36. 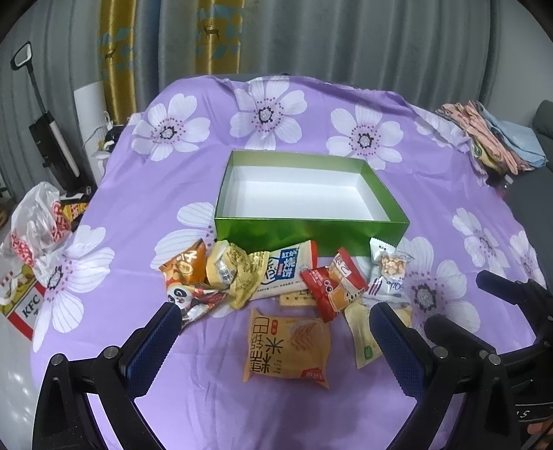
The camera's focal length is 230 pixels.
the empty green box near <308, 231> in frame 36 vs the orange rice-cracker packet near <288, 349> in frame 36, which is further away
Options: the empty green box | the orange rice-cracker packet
the empty green box

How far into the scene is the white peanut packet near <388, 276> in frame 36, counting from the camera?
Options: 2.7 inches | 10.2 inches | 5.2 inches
10.2 inches

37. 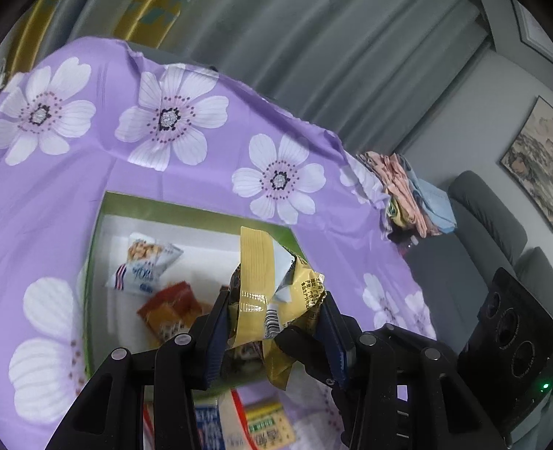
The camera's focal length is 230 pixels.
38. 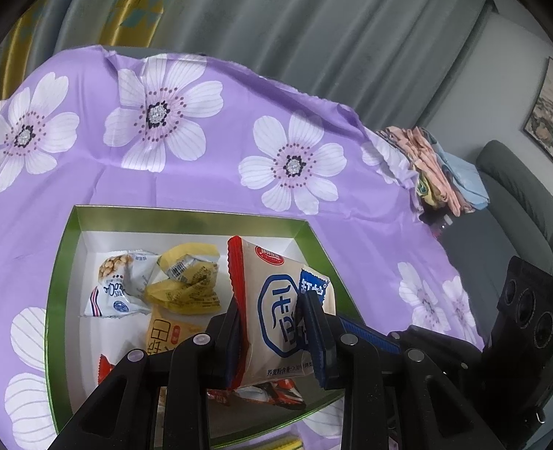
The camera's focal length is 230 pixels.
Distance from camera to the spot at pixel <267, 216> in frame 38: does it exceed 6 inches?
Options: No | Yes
Yes

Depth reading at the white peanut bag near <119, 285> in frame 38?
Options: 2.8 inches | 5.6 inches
5.6 inches

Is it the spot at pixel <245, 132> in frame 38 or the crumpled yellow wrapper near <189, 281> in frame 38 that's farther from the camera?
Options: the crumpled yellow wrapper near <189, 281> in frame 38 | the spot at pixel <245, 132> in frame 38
the spot at pixel <245, 132> in frame 38

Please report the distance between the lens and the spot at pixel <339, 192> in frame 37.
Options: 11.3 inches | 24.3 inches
24.3 inches

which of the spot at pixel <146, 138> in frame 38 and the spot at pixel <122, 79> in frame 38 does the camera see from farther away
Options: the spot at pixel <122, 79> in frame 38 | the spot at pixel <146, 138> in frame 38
the spot at pixel <146, 138> in frame 38

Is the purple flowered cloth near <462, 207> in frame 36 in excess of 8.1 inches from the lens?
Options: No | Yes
Yes

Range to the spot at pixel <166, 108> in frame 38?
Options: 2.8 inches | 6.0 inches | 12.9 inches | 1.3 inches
12.9 inches

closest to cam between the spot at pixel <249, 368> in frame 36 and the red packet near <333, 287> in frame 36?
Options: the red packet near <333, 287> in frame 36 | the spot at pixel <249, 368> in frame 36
the spot at pixel <249, 368> in frame 36

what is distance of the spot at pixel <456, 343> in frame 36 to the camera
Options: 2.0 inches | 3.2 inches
3.2 inches

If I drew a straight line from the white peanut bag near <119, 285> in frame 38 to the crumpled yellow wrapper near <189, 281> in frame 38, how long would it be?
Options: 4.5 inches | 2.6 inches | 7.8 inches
2.6 inches

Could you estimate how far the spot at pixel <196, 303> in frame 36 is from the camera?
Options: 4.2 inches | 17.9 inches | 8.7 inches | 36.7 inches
8.7 inches

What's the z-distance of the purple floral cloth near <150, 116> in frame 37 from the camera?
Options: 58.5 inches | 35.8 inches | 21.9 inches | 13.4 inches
13.4 inches

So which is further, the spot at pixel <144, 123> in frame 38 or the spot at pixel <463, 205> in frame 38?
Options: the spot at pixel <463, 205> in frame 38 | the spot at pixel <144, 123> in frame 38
the spot at pixel <463, 205> in frame 38

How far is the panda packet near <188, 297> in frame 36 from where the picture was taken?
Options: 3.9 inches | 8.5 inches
8.5 inches

